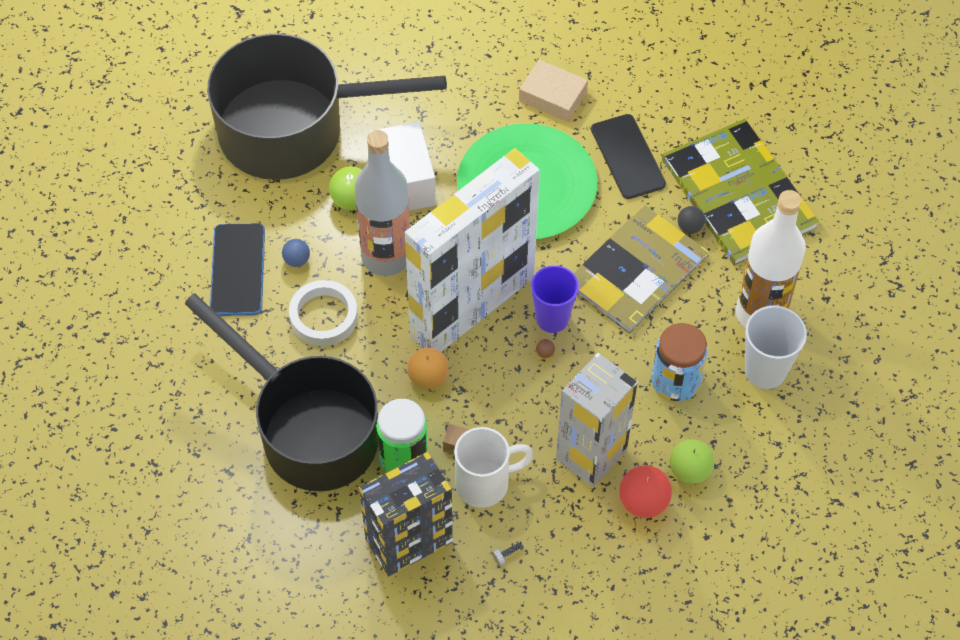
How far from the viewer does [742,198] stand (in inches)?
116.18

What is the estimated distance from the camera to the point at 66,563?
2660 mm

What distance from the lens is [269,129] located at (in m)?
3.030

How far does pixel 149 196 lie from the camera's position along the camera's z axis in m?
2.969

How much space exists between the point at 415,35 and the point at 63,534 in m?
1.006

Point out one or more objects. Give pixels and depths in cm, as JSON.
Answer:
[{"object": "book", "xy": [733, 185], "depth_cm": 296.3}, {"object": "jar", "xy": [401, 433], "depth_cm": 262.9}]

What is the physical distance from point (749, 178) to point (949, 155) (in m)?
0.326

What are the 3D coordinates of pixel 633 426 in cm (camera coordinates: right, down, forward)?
(22.2, 15.4, 277.1)

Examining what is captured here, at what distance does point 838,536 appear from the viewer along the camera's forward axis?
2.685 m

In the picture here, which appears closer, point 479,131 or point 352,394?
point 352,394

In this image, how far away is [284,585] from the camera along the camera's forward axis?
8.676 ft

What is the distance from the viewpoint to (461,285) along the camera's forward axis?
2.723m

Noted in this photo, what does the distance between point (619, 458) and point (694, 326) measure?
0.217 meters

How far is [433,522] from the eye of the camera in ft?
8.478

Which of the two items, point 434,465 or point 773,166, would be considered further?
point 773,166

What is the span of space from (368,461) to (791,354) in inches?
24.24

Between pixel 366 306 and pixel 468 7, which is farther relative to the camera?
pixel 468 7

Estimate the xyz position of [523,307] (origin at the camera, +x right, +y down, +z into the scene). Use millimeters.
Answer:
(65, -19, 2871)
